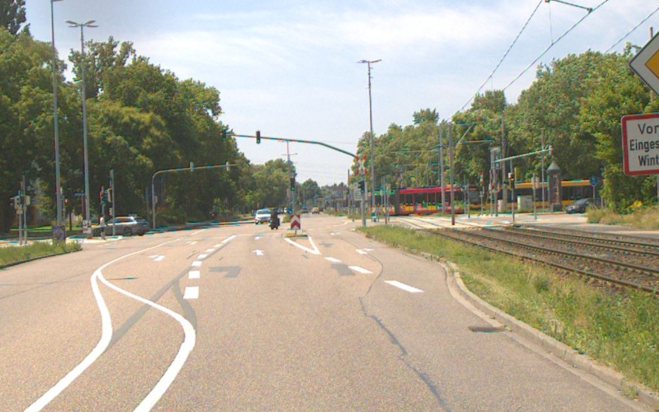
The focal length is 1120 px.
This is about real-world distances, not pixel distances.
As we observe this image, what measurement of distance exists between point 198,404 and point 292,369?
2092 mm

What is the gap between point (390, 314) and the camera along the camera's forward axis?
53.5ft

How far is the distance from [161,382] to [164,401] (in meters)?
1.04

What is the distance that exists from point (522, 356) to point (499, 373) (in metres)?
1.19

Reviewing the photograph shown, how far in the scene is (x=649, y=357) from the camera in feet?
32.7

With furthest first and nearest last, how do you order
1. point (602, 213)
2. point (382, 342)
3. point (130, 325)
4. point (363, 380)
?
point (602, 213) > point (130, 325) > point (382, 342) > point (363, 380)

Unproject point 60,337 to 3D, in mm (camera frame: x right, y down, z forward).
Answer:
(-3475, 1619, 14442)

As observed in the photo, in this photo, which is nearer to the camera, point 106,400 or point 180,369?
point 106,400

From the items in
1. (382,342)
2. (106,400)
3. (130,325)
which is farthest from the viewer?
(130,325)

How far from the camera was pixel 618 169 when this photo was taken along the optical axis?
1196cm

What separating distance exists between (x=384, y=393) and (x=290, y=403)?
94 centimetres

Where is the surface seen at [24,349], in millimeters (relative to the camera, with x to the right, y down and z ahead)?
(-3617, 1622, 13233)

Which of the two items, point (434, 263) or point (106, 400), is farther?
point (434, 263)

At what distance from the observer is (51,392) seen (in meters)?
9.66

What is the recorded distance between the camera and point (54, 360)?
12.0 meters

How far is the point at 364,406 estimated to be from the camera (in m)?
9.04

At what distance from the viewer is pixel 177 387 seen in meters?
9.88

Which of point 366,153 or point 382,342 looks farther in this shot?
point 366,153

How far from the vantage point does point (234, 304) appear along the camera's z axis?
18516mm

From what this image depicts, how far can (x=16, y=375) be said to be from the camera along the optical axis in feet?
35.8

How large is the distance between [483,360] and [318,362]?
66.1 inches

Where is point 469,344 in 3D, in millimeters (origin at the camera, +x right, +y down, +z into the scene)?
(1598, 1505, 12888)

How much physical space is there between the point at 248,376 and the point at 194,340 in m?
3.06
